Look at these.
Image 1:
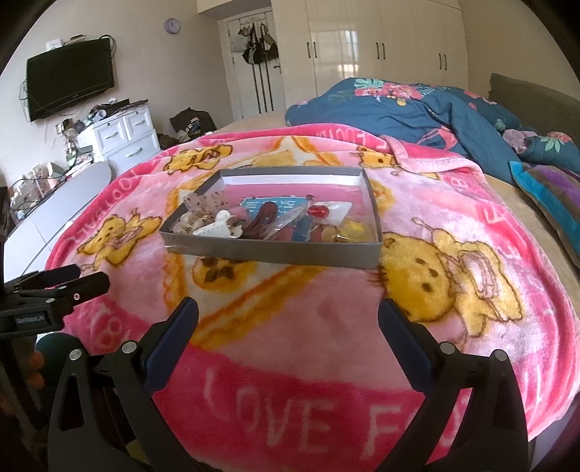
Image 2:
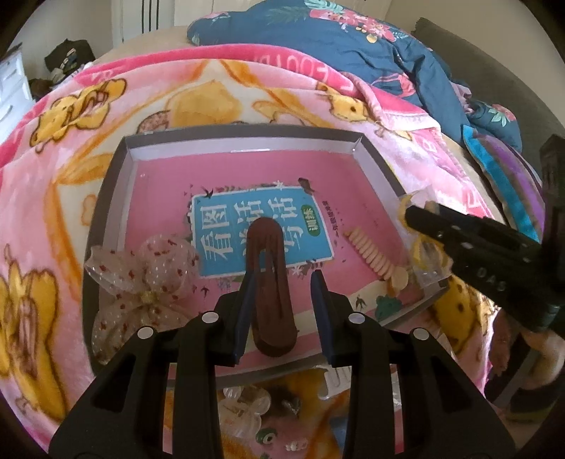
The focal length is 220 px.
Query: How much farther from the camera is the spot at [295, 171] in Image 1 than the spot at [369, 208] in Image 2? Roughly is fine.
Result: 192 mm
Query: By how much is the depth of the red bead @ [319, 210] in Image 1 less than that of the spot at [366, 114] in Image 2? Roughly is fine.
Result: 70 mm
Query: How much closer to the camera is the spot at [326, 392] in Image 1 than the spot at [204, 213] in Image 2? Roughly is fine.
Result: 44 mm
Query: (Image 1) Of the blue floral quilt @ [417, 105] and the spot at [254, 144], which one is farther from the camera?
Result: The spot at [254, 144]
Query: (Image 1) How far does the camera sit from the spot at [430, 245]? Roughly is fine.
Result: 263 mm
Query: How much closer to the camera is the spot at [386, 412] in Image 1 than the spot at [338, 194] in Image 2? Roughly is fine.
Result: 119 mm
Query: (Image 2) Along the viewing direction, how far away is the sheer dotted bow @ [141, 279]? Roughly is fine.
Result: 120 mm
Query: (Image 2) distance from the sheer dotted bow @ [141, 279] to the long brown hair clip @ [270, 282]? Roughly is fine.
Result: 97 mm
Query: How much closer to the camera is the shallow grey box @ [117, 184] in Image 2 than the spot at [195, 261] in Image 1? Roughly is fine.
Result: 126 mm
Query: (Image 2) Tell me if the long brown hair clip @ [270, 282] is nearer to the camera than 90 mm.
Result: No
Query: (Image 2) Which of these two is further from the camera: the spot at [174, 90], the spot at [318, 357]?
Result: The spot at [174, 90]
